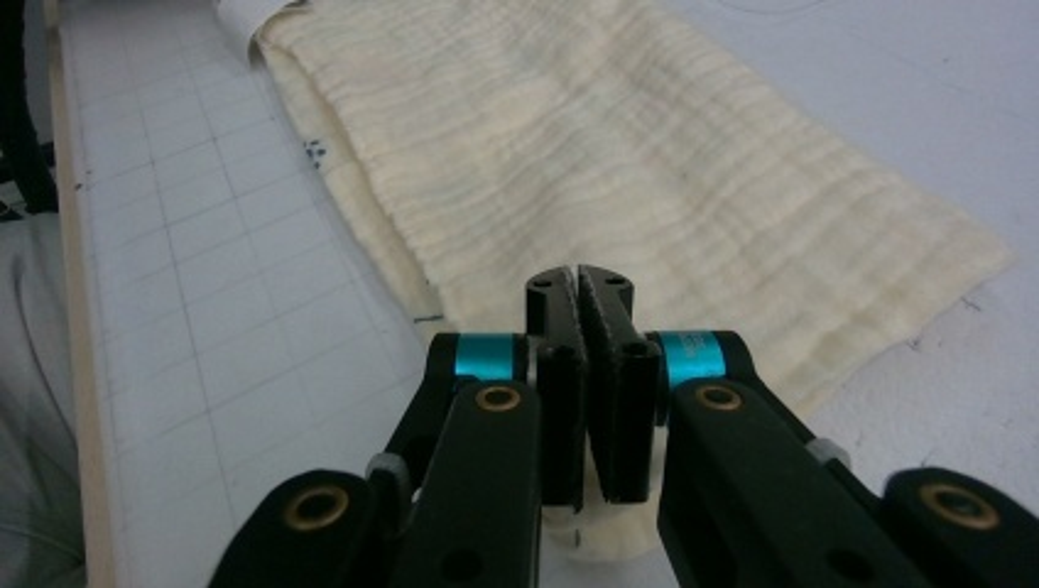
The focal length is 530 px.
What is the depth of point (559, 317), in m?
0.089
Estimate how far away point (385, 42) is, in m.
0.241
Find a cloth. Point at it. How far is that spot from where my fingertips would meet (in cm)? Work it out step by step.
Where the fingertips would meet: at (561, 324), depth ≈ 11.2 cm
Cloth: at (638, 148), depth ≈ 18.8 cm
Forward = object depth - fingertip depth = 18.8 - 11.2 = 7.6 cm
Right of the fingertips ≈ 3.3 cm
Down from the fingertips ≈ -5.8 cm
Straight-line distance = sqrt(forward^2 + right^2 + down^2) = sqrt(7.6^2 + 3.3^2 + (-5.8)^2) = 10.1 cm
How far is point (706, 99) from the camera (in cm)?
20.2
